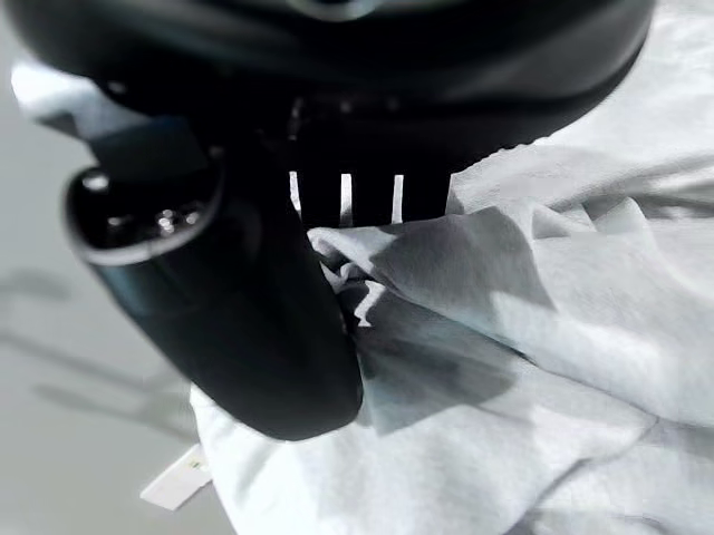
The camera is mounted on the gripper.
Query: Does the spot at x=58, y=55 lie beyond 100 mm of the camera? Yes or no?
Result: No.
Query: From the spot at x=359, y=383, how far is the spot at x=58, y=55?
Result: Approximately 82 mm.
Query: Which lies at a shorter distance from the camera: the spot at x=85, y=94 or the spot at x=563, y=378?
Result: The spot at x=85, y=94.
